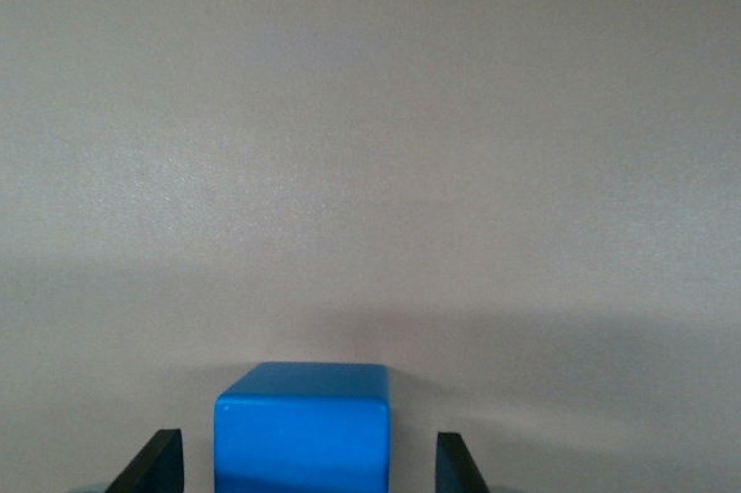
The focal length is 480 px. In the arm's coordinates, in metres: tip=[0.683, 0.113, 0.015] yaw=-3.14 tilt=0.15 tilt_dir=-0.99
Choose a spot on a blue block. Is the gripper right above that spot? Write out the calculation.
Blue block: at (302, 460)
Spot straight below the gripper: (314, 448)
Gap right in the picture ~ 0.000 m
Gap up in the picture ~ 0.006 m (as if seen from straight overhead; perspective puts the point's pixel below the landing spot)
Picture right, in the arm's axes = (cos(yaw), sin(yaw)) = (cos(-3.14), sin(-3.14)) = (-1.000, -0.002)
Picture up, in the arm's axes = (-sin(yaw), cos(yaw)) = (0.002, -1.000)
Move = gap right * picture right + gap up * picture up = 0.000 * (-1.000, -0.002) + 0.006 * (0.002, -1.000) = (0.000, -0.006) m
Goal = tip + move = (0.683, 0.113) + (0.000, -0.006) = (0.683, 0.107) m
Distance to move = sqrt(0.000**2 + (-0.006)**2) = 0.006 m
Lined up (within 0.02 m)? 0.006 < 0.02, so yes
